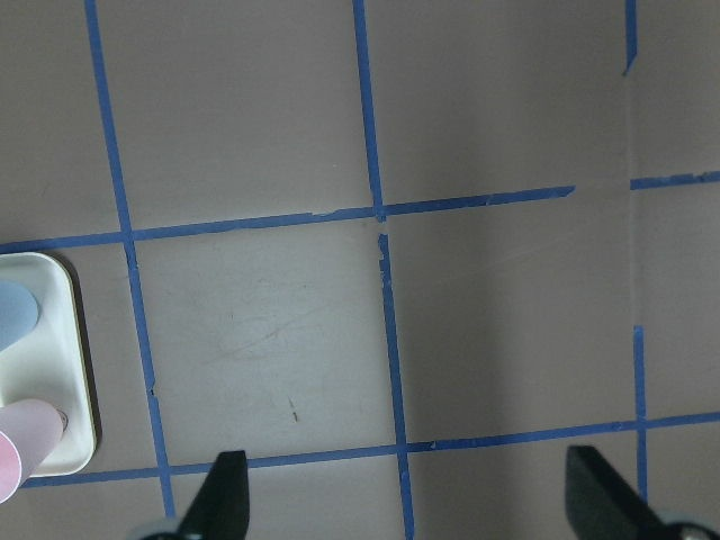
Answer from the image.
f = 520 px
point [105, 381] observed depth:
51.1 centimetres.
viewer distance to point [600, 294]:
50.2 centimetres.
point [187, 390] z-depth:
51.3 centimetres.
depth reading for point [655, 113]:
48.0 centimetres.
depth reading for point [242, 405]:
51.5 centimetres.
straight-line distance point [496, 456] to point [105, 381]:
39.4 centimetres.
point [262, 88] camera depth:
47.4 centimetres.
